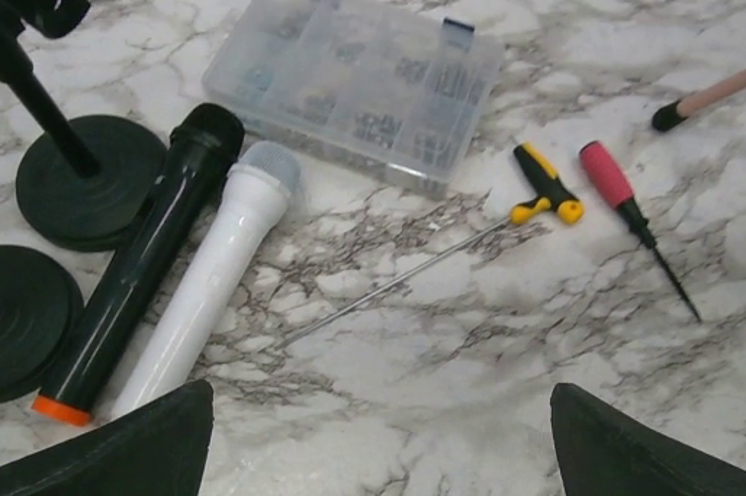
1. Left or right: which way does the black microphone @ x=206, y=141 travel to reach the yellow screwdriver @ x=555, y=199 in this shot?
right
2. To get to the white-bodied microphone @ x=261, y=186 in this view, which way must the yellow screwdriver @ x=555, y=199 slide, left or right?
left
